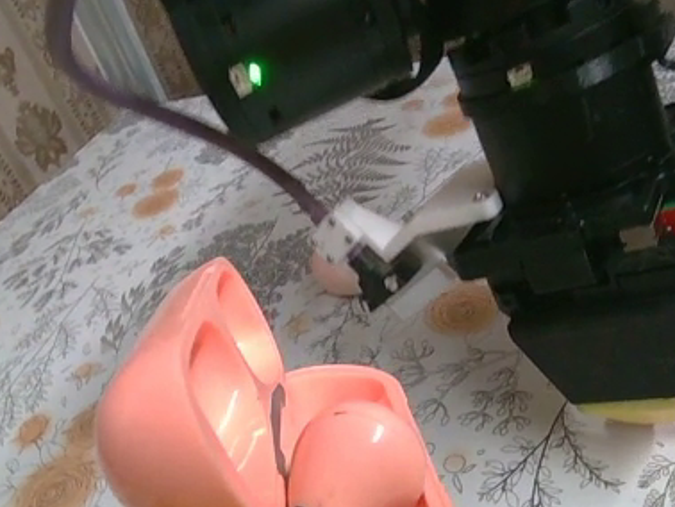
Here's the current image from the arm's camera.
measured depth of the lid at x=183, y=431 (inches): 2.3
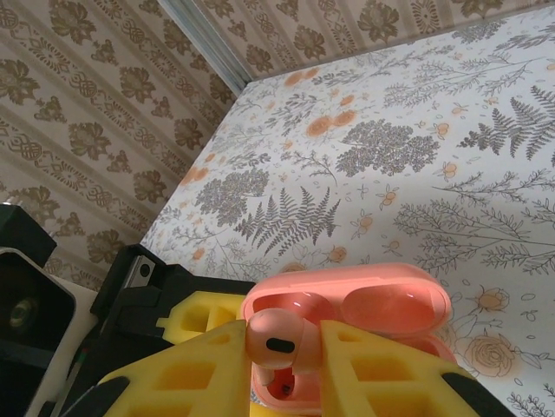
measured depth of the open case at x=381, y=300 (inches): 3.9
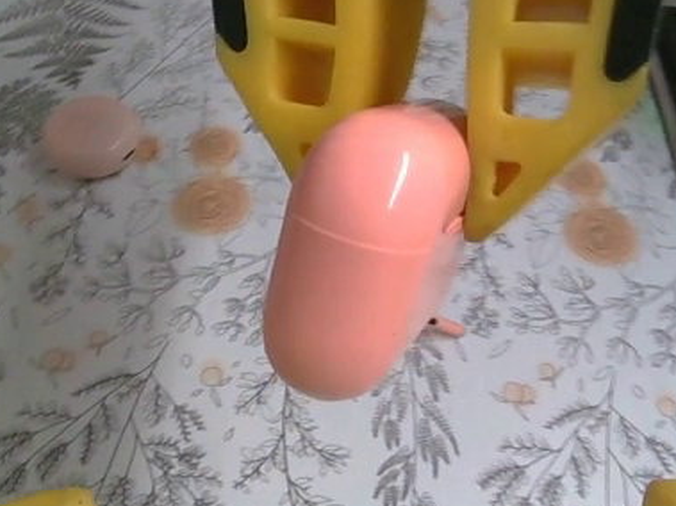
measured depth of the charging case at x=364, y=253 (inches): 3.5
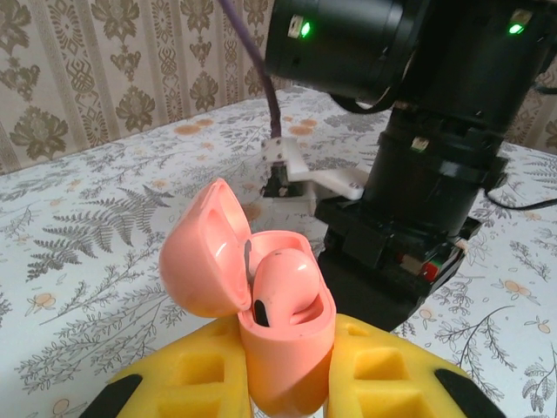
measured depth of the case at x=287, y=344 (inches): 2.5
